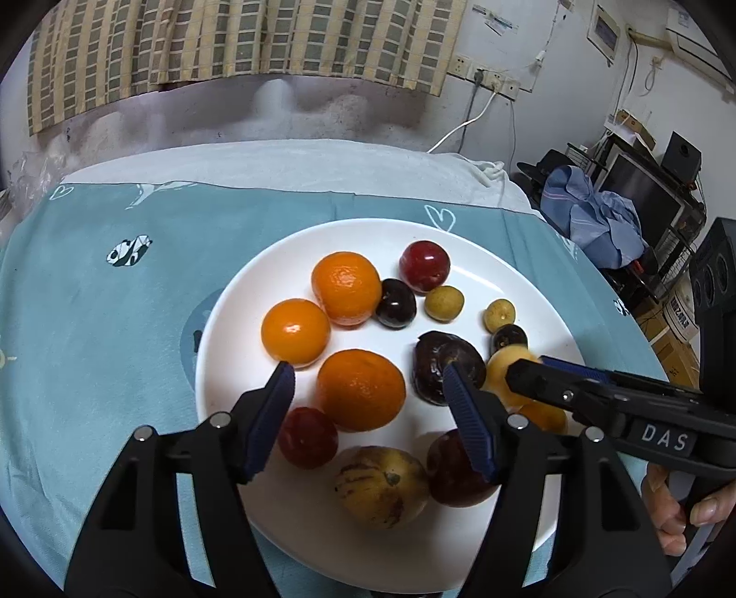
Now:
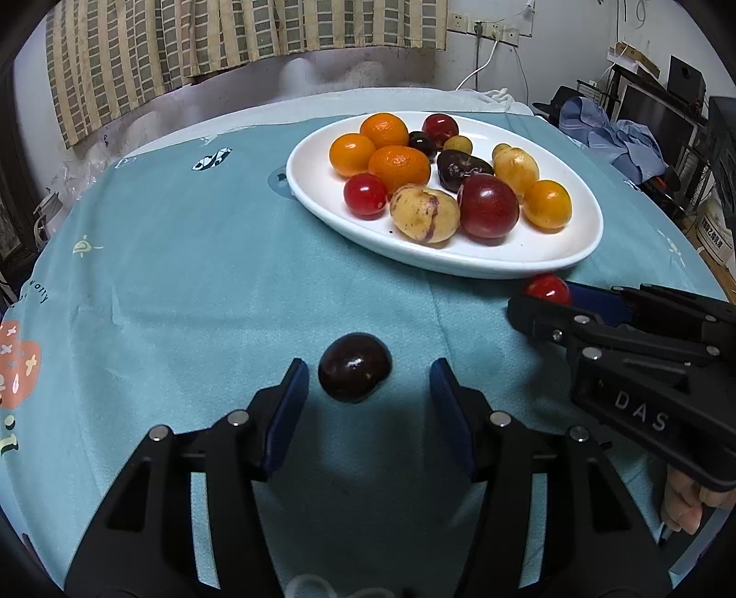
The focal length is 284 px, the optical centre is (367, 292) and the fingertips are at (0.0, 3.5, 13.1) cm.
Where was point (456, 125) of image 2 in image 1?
[448, 260]
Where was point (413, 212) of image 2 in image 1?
[374, 501]
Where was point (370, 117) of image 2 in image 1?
[328, 255]
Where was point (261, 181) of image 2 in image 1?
[173, 336]
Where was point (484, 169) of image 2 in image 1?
[473, 377]
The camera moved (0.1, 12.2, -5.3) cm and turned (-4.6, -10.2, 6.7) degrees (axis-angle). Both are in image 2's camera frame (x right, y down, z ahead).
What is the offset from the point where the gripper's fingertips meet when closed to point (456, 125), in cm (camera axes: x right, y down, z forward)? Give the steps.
Same point in image 1: (448, 260)
Lens distortion: too large to triangulate
Depth ~ 24.3 cm
Right of the camera ~ 9.1 cm
Down from the camera ~ -17.0 cm
From the fingertips = (right, down, depth) - fingertips = (9.1, -17.0, 24.3) - (0.0, 3.5, 13.1) = (9.1, -20.5, 11.2) cm
Between the fingers? no
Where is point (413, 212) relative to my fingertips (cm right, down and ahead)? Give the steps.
Same point in image 1: (374, 501)
Lens distortion: too large to triangulate
Depth ~ 14.6 cm
Right of the camera = (x - centre x) * depth / focal length = (413 - 367) * 14.6 / 284 = 2.4 cm
Down from the camera = (y - centre y) * depth / focal length = (212 - 292) * 14.6 / 284 = -4.1 cm
From the fingertips = (right, down, depth) - fingertips = (2.4, -4.1, 14.6) - (0.0, 3.5, 13.1) = (2.4, -7.6, 1.5) cm
Between the fingers? no
